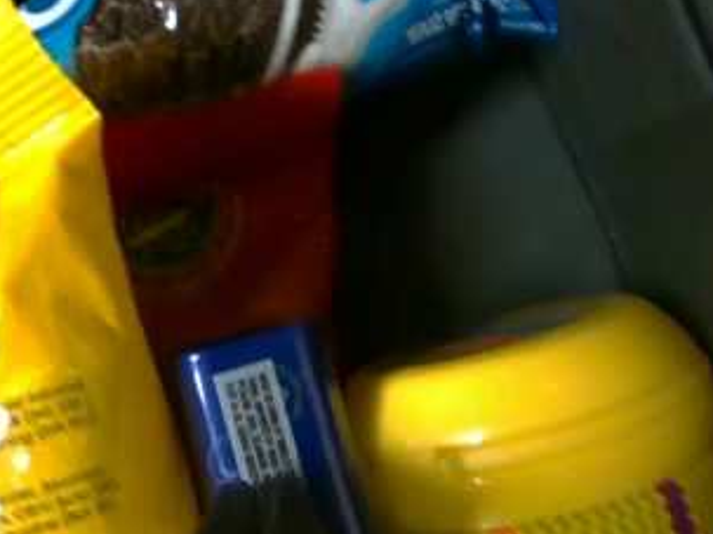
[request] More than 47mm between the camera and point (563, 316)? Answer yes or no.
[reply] Yes
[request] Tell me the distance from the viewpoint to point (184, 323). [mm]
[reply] I'd say 126mm.
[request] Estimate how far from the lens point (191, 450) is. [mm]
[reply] I'd estimate 99mm.
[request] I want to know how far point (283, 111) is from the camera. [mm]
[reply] I'd estimate 121mm.
